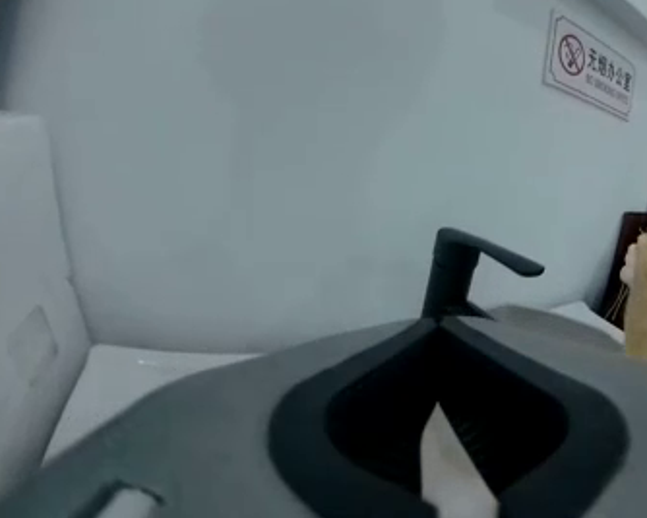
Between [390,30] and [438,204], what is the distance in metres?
0.207

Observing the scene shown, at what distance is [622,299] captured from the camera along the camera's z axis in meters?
0.379

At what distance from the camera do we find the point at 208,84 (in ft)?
0.832

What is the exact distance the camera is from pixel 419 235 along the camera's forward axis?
0.338 meters

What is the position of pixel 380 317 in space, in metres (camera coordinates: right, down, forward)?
(0.069, 0.075, 0.378)

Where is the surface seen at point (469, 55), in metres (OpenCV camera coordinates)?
(0.153, -0.231, 0.249)

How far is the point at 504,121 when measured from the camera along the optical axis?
285 millimetres

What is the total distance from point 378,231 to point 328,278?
7.8 cm

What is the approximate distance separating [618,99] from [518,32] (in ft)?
0.877

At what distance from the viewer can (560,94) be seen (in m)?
0.271

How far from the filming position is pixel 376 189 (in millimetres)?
310

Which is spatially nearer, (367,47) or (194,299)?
(367,47)

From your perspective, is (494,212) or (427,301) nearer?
(427,301)

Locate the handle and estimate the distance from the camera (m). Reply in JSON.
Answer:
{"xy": [467, 268], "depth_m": 0.235}

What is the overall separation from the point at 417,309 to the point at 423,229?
111mm

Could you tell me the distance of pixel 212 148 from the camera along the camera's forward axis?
279 mm

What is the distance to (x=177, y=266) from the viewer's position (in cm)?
32.5

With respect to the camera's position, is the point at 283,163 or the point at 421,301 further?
the point at 421,301
